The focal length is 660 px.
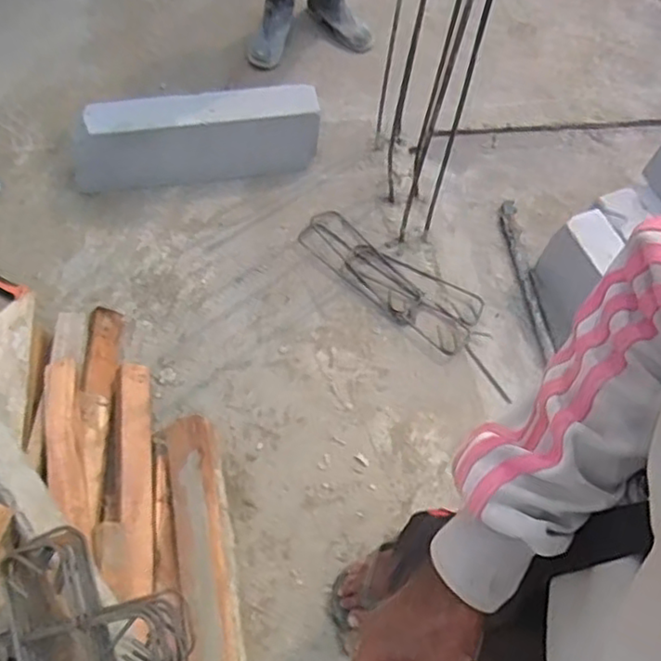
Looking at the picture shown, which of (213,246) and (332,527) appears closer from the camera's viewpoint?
(332,527)

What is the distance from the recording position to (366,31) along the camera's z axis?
1997 millimetres

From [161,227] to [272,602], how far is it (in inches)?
35.99

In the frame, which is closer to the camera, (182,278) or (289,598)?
(289,598)

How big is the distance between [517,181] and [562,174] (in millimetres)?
137

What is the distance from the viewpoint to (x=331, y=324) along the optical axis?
5.073 ft

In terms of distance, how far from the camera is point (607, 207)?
1.52m

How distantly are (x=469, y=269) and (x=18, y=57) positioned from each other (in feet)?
4.64

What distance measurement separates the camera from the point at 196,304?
155.1 cm

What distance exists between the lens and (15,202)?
5.395 feet

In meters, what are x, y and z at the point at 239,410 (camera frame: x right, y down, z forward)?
(-0.195, 0.173, 1.428)

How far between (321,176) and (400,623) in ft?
4.73

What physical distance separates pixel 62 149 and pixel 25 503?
102.5 centimetres

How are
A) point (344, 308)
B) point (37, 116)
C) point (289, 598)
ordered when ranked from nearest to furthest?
point (289, 598) → point (344, 308) → point (37, 116)

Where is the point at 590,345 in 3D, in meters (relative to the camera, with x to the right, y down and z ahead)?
(0.158, 0.009, 0.402)

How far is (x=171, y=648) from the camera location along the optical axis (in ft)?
2.99

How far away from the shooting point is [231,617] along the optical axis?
1.16 m

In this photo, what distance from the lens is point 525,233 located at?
1.73m

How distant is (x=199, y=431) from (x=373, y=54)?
128.1cm

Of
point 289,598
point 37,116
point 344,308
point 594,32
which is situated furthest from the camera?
point 594,32

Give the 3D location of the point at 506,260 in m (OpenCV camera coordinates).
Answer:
(0.451, -0.180, 1.703)

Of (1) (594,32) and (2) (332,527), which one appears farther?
(1) (594,32)

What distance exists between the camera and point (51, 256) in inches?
62.29
